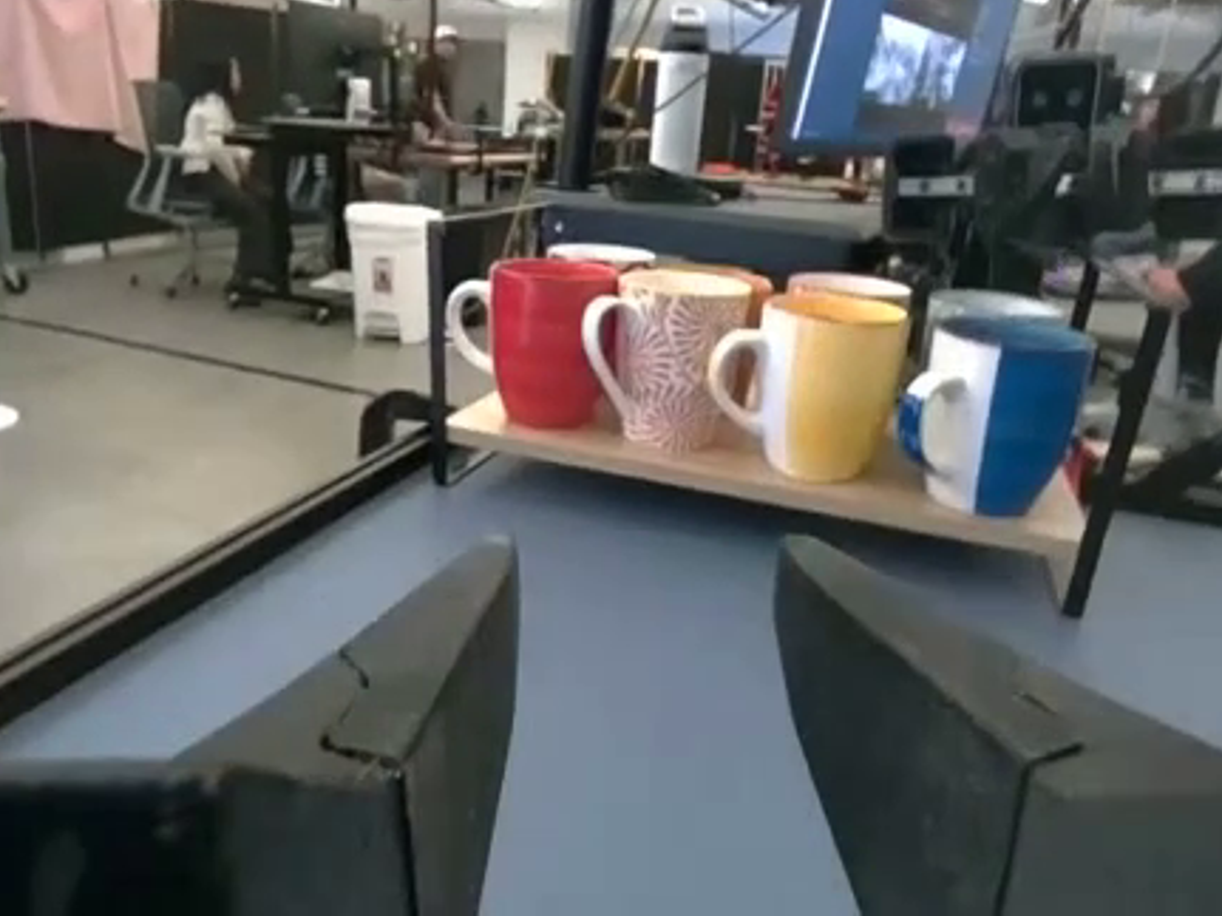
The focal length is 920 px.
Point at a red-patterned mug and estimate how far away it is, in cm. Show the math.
Location: (681, 307)
Edge pixels: (582, 335), (706, 366)
Size in the image = √((706 − 582)² + (366 − 335)²) = 128 px
Physical size ≈ 8.0 cm
Depth = focal length × physical size ÷ size in the image = 920 × 8.0 ÷ 128 = 57.5 cm
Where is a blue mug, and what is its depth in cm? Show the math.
Location: (990, 406)
Edge pixels: (960, 509), (1016, 319)
Size in the image = √((1016 − 960)² + (509 − 319)²) = 198 px
Physical size ≈ 11.2 cm
Depth = focal length × physical size ÷ size in the image = 920 × 11.2 ÷ 198 = 52.0 cm
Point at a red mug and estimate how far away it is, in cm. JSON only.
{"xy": [537, 293], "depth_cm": 58.5}
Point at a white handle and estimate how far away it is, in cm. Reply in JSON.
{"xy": [738, 344], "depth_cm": 55.3}
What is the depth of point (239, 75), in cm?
508.2
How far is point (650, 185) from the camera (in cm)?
125.3
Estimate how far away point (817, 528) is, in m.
0.60
